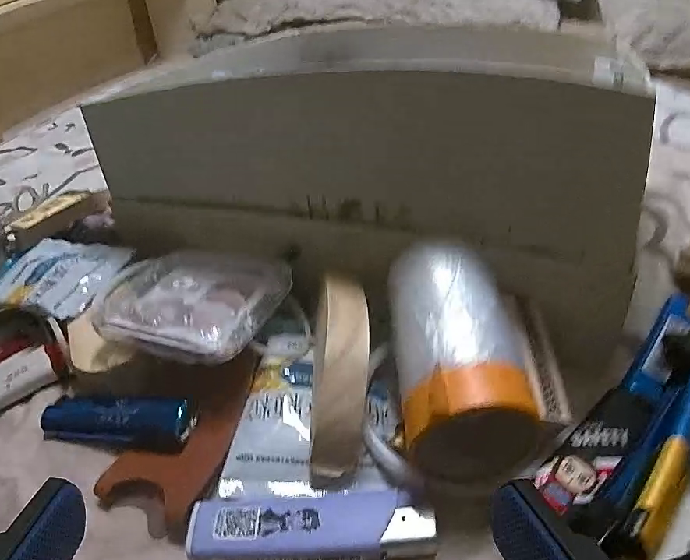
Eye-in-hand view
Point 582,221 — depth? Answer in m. 0.159 metres, roughly.
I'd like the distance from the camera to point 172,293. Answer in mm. 208 millimetres or so.
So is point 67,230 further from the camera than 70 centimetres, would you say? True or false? false
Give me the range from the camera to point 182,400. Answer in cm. Roughly 17.2 centimetres.
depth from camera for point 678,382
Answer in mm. That's 158 millimetres.
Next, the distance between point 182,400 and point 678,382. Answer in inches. Around 7.9 inches.
